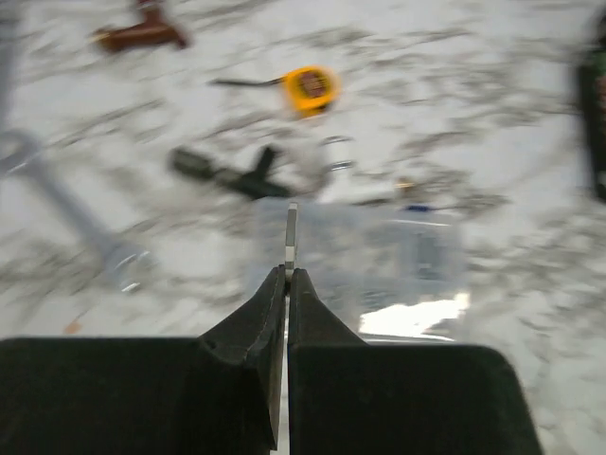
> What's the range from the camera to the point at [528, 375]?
Roughly 0.358 metres
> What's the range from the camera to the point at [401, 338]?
Roughly 0.354 metres
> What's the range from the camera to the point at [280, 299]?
Roughly 0.111 metres
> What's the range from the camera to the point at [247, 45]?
Roughly 0.465 metres
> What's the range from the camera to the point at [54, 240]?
Roughly 0.362 metres
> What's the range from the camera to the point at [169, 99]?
Roughly 0.429 metres
